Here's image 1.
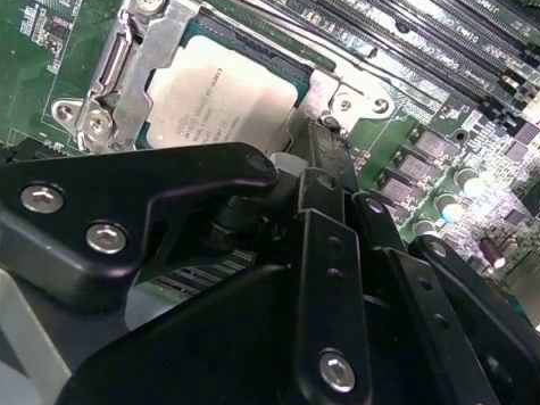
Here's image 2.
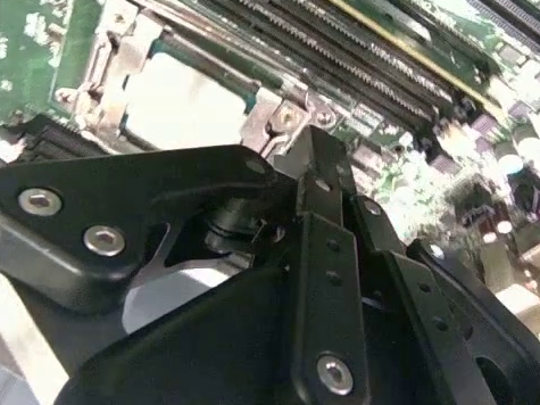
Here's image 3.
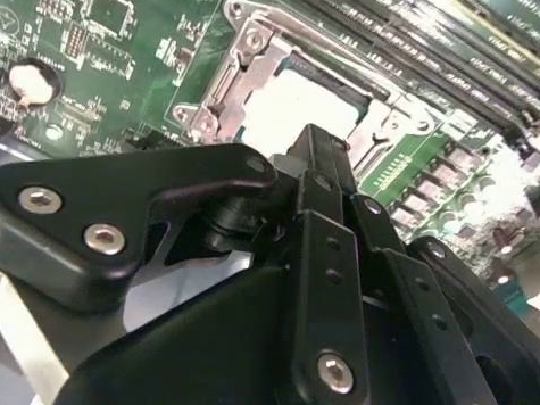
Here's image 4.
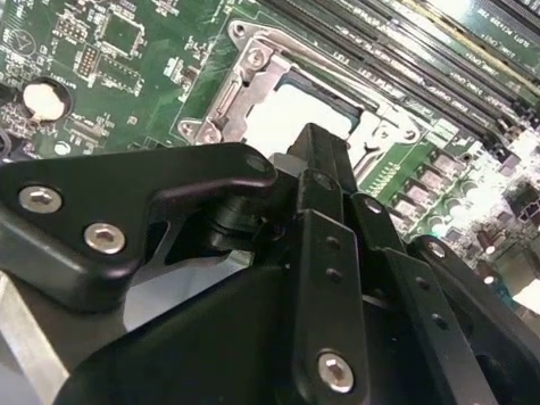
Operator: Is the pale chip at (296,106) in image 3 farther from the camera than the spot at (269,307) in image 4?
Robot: yes
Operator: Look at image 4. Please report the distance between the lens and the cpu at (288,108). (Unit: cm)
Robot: 21.0 centimetres
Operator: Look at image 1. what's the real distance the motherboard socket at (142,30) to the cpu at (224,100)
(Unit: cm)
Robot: 3.4 centimetres
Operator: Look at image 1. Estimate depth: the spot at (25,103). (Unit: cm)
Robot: 16.0 centimetres
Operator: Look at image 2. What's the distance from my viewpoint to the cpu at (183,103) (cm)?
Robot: 17.6 centimetres
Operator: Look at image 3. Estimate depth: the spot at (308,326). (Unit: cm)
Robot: 6.9 centimetres
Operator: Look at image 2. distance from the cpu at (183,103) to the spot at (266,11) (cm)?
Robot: 4.9 centimetres
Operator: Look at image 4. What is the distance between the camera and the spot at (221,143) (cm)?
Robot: 11.2 centimetres
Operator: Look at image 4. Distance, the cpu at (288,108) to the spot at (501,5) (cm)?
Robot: 10.0 centimetres
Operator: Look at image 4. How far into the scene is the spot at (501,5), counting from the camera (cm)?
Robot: 17.4 centimetres
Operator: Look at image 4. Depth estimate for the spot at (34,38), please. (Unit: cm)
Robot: 21.1 centimetres
